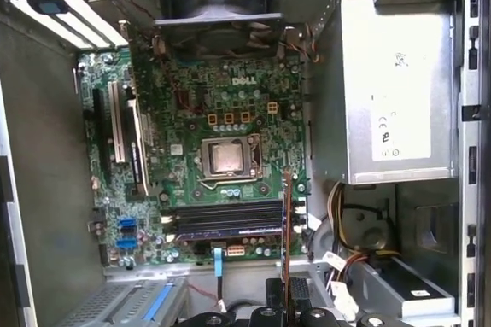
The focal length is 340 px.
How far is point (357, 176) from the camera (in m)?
0.245
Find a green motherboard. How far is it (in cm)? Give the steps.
Pixel: (218, 142)
Endpoints: (89, 154), (304, 142)
Span in pixels = √((304 − 89)² + (154 − 142)²) = 215 px
Actual span ≈ 24.3 cm
Distance from the camera = focal length × actual span / span in pixels = 340 × 24.3 / 215 = 38.4 cm
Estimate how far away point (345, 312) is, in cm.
27.7
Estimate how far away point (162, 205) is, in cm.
38.7
